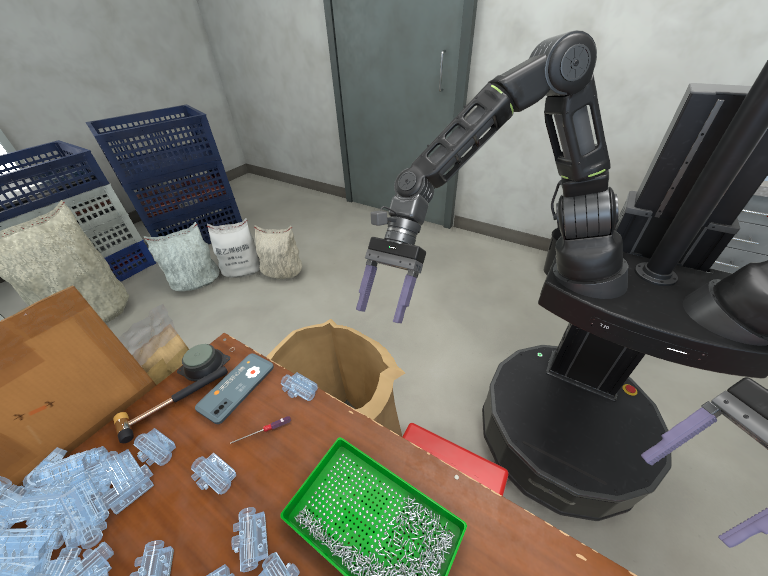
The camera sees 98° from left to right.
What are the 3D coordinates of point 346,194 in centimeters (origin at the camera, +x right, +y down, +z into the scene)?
(-33.9, -84.4, 303.1)

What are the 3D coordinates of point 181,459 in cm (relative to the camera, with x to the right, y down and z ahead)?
(-38.7, 32.7, 64.1)

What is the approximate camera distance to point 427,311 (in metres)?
1.96

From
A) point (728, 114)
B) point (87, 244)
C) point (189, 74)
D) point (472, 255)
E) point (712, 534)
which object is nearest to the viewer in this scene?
point (728, 114)

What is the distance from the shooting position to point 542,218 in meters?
2.27

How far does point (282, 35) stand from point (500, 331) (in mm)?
2648

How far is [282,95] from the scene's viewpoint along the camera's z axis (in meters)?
2.85

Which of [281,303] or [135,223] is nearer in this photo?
[281,303]

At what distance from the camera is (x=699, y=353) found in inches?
27.42

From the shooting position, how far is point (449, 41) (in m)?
1.93

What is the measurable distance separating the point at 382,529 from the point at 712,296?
2.611 feet

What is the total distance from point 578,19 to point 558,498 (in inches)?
82.12

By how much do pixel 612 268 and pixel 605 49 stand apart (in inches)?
60.20

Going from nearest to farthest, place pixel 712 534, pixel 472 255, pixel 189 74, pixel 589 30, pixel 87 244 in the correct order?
pixel 712 534
pixel 589 30
pixel 87 244
pixel 472 255
pixel 189 74

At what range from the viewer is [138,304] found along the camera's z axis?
6.893 feet

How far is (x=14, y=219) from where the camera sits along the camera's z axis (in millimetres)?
1746

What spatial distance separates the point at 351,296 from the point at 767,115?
177.2 cm

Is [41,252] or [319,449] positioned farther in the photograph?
[41,252]

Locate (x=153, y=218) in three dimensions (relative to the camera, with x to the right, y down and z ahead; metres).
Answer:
(-1.559, -0.470, 2.271)

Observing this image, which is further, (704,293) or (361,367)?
(361,367)

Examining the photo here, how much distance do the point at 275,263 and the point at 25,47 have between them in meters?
2.03

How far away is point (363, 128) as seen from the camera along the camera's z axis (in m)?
2.56

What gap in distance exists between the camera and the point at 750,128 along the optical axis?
1.964ft
